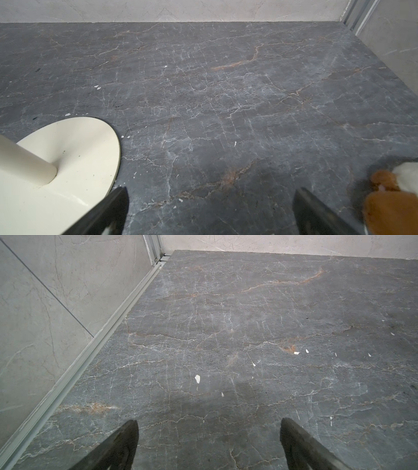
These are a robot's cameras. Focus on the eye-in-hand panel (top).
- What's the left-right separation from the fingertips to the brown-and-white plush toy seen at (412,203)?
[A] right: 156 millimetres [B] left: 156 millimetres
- A
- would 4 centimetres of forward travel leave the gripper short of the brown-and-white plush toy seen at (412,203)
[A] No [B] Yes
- A
